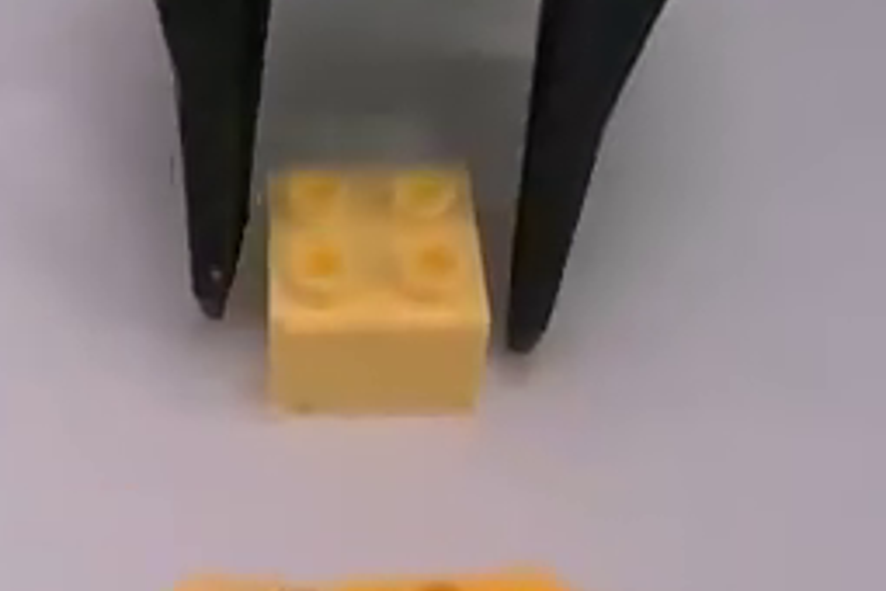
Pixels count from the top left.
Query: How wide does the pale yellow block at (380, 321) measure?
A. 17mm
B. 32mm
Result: B
